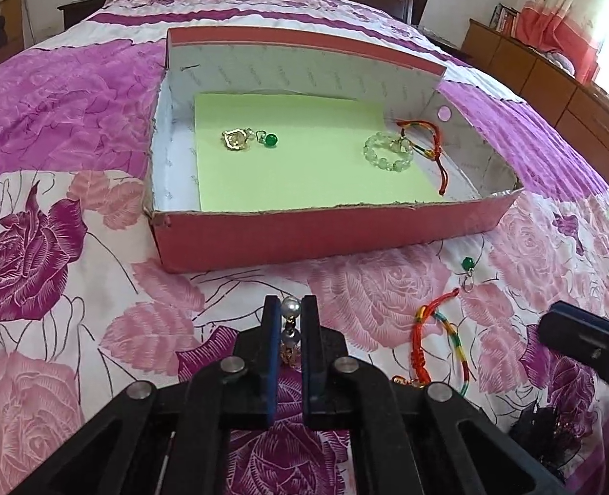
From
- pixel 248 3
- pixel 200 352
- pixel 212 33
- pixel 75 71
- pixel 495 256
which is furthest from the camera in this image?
pixel 248 3

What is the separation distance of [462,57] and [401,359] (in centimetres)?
222.8

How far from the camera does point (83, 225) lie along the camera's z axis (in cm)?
13.9

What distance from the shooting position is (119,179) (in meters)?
0.166

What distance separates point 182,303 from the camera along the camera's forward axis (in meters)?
0.135

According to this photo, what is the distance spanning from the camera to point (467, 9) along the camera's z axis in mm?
1511

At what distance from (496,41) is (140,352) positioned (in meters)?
2.483

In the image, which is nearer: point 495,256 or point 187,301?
point 187,301

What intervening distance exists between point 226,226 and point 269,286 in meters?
0.042

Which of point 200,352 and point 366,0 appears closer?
point 200,352

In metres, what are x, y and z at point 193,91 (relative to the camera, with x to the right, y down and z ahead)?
(-0.092, -0.131, 0.215)

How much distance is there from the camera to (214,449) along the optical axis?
0.048 m

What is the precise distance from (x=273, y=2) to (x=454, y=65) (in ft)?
2.404

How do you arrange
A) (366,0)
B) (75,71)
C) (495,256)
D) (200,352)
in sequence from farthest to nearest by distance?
(366,0)
(75,71)
(495,256)
(200,352)

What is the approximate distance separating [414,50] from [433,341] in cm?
96.9

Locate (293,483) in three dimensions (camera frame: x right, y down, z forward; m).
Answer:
(-0.003, 0.098, 0.096)

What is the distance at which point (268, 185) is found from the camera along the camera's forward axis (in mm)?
201

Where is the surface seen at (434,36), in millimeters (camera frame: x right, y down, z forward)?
(948, -1470, 1584)

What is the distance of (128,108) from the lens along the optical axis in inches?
8.91

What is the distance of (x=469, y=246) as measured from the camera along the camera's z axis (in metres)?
0.210

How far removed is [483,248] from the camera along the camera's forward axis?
212 mm

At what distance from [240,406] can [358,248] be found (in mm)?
123

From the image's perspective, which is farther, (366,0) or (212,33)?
(366,0)
